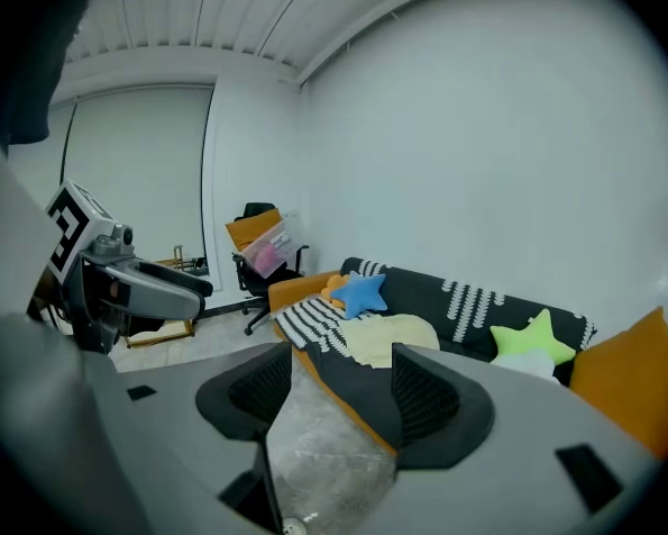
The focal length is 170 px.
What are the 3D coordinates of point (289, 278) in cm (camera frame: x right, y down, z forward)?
(-40.0, 9.6, 148.8)

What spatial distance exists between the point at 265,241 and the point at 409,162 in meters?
1.12

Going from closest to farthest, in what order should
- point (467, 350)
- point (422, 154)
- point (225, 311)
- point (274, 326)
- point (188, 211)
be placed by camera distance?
1. point (467, 350)
2. point (422, 154)
3. point (274, 326)
4. point (188, 211)
5. point (225, 311)

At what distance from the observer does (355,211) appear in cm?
126.8

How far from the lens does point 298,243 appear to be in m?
1.47

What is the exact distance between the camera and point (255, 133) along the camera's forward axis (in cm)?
138.1

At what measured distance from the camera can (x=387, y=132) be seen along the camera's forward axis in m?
0.90

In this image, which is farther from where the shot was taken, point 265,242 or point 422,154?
point 265,242

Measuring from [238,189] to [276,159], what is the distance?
0.52m

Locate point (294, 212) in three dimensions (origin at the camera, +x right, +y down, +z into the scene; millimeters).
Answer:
(-372, -512, 1535)

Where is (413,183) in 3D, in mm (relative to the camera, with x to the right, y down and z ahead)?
(460, -484, 863)

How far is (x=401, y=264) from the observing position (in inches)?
40.28

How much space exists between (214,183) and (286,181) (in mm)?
728

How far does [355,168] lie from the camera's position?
1.18m

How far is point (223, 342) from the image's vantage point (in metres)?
1.20

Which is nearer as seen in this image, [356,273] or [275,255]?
[356,273]

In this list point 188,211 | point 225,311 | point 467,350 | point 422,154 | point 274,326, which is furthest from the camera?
point 225,311

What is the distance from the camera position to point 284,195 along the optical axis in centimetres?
170.7

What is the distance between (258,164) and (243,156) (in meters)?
0.18

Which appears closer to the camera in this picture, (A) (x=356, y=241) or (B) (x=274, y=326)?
(B) (x=274, y=326)

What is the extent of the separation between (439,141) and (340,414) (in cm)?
152.5

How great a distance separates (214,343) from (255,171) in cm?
162.4

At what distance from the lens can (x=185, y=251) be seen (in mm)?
1359
